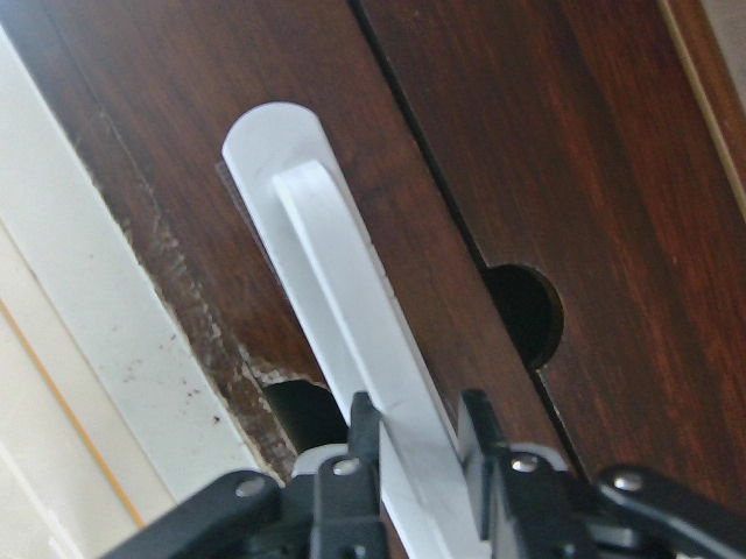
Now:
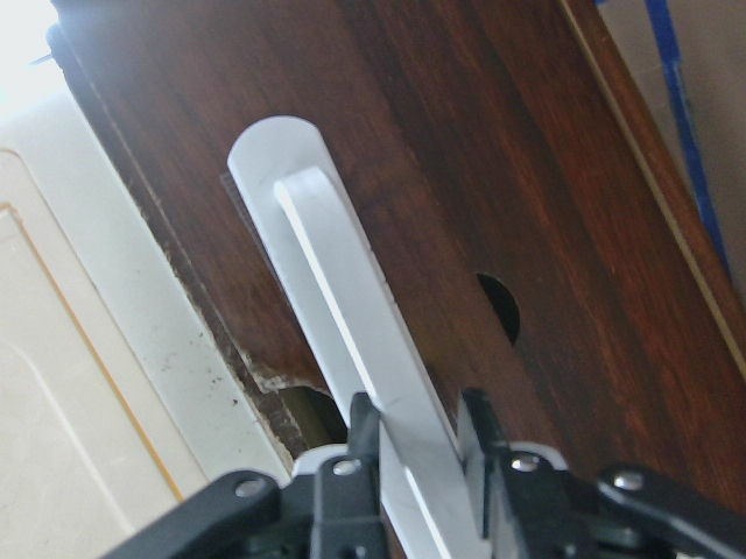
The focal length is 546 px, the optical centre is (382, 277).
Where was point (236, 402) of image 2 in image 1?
[217, 420]
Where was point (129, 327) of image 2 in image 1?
[81, 327]
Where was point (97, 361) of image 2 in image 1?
[39, 370]
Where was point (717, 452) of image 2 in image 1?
out of view
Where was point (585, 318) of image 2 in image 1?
[640, 318]
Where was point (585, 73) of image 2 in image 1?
[655, 18]
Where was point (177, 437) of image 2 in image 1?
[144, 463]
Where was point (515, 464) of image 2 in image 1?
on the gripper
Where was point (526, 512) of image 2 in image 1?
on the gripper
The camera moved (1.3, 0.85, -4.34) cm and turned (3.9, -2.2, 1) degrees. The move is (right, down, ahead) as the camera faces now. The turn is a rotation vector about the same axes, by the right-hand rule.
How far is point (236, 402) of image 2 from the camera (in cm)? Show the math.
In image 1: (217, 420)
Lens distortion: small
Corrected for the turn = (217, 420) rotated by (-3.9, 2.2, -1) degrees = (239, 461)
Parallax in y = 461 - 402 = 59 px
Pixels from centre = 461 - 277 = 184 px
Depth = (focal length * move down - pixels from centre * move ahead) / parallax = (546 * 0.85 - 184 * (-4.34)) / 59 = (464.1 - (-798.56)) / 59 = 1262.66 / 59 = 21.4 cm
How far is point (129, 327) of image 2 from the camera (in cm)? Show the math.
In image 1: (81, 327)
Lens distortion: small
Corrected for the turn = (81, 327) rotated by (-3.9, 2.2, -1) degrees = (107, 368)
Parallax in y = 368 - 327 = 41 px
Pixels from centre = 368 - 277 = 91 px
Depth = (focal length * move down - pixels from centre * move ahead) / parallax = (546 * 0.85 - 91 * (-4.34)) / 41 = (464.1 - (-394.94)) / 41 = 859.04 / 41 = 21.0 cm
